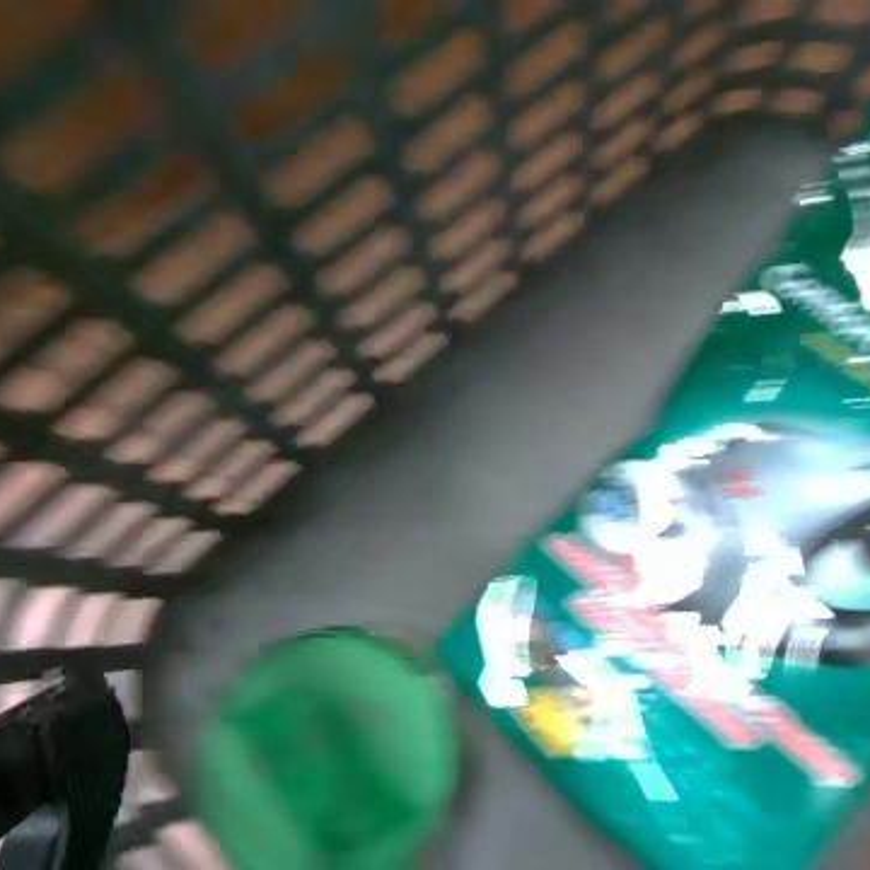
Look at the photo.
What's the offset between my fingertips and the basket at <1, 291>, per axis of my own frame? Use a full sentence.
Measured from the fingertips in the gripper frame, the basket at <1, 291> lies 9.6 cm to the left, 3.3 cm up and 6.9 cm forward.

What's the left-right separation from the fingertips to the green packet at <796, 532>? Use a full sentence.
In the left-right direction, the green packet at <796, 532> is displaced from the claw by 8.7 cm to the right.

Quick check: fingertips to the green packet at <796, 532>, along the approach axis, how far? Use a full sentence.
The axial distance from the jaws to the green packet at <796, 532> is 14.5 cm.

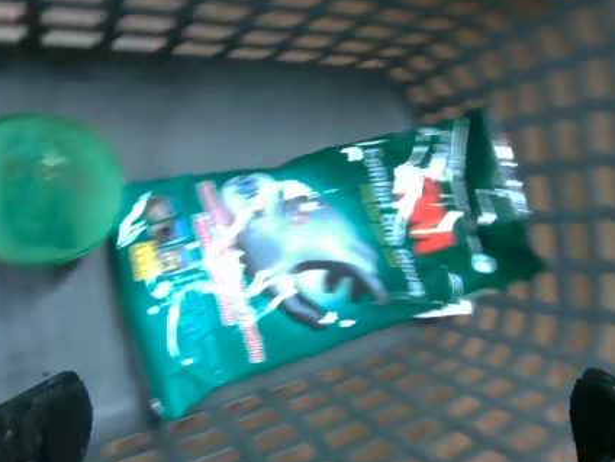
What's the offset between my fingertips and the lid at <31, 189>, per axis of my own frame? Use a full sentence.
Measured from the fingertips in the gripper frame, the lid at <31, 189> lies 12.6 cm to the left, 0.1 cm up and 11.2 cm forward.

What's the left-right separation from the fingertips to the basket at <593, 157>? Use a full sentence.
In the left-right direction, the basket at <593, 157> is displaced from the claw by 16.8 cm to the right.

Quick check: fingertips to the packet at <318, 259>, along the approach axis, how far? Use a full sentence.
The axial distance from the jaws to the packet at <318, 259> is 20.3 cm.

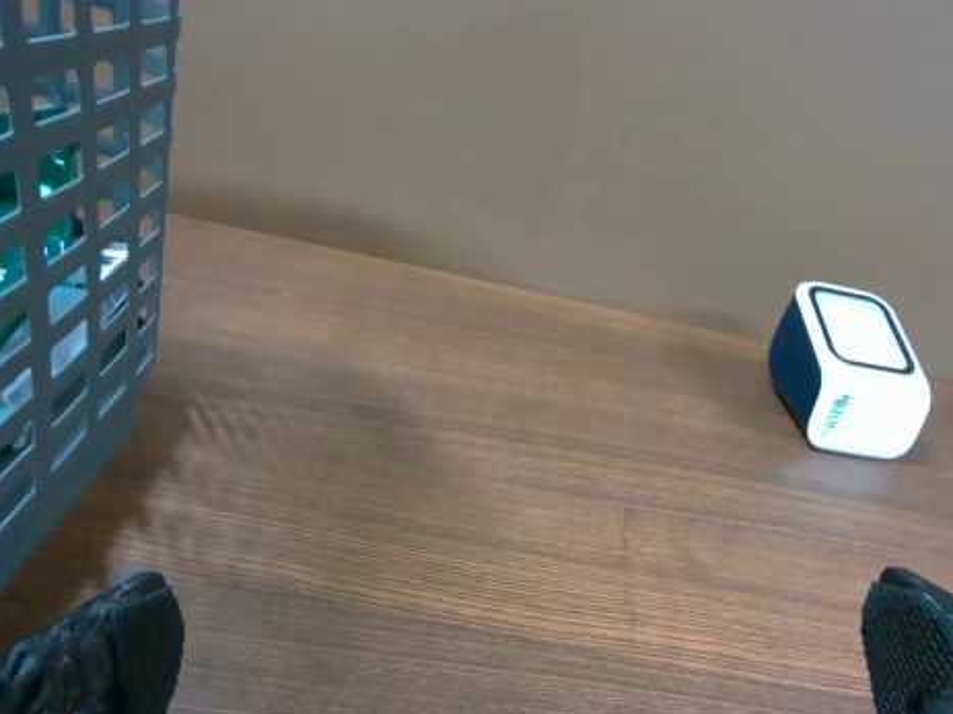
What's the left-right separation from the fingertips to the scanner at <851, 371>? Use a full sentence.
In the left-right direction, the scanner at <851, 371> is displaced from the claw by 23.2 cm to the right.

Quick check: fingertips to the scanner at <851, 371>, along the approach axis, how far? Use a full sentence.
The axial distance from the jaws to the scanner at <851, 371> is 35.6 cm.

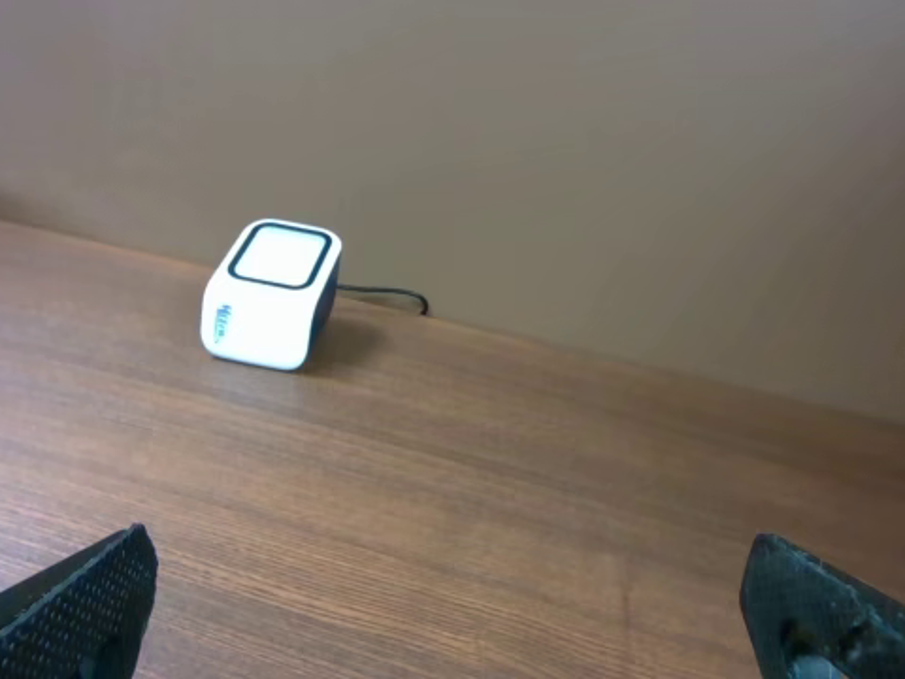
What's the left-right separation from the fingertips to the scanner at <274, 295>? Use a full sentence.
In the left-right direction, the scanner at <274, 295> is displaced from the claw by 14.0 cm to the left.

Quick check: fingertips to the scanner at <274, 295>, along the approach axis, how far? Use a full sentence.
The axial distance from the jaws to the scanner at <274, 295> is 37.9 cm.

